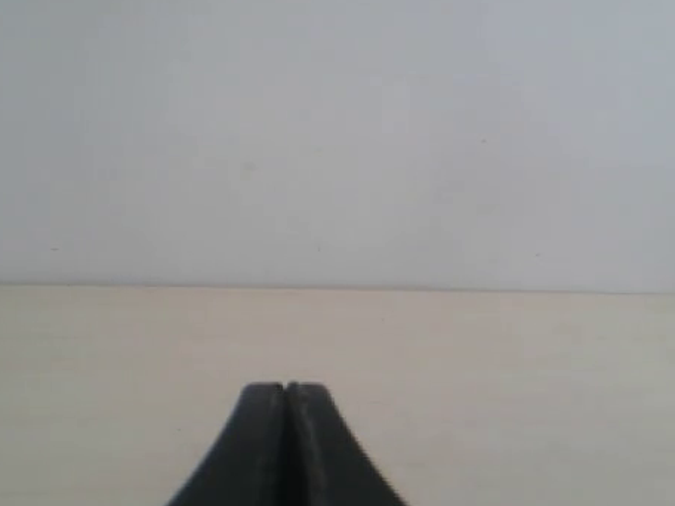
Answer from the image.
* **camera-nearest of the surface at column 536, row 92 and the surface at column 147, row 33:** The surface at column 147, row 33
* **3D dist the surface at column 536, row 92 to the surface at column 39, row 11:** 45 centimeters
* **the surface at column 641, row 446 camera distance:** 57 centimeters
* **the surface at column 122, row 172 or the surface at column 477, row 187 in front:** The surface at column 122, row 172
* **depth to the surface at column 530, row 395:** 61 centimeters
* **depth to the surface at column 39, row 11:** 56 centimeters
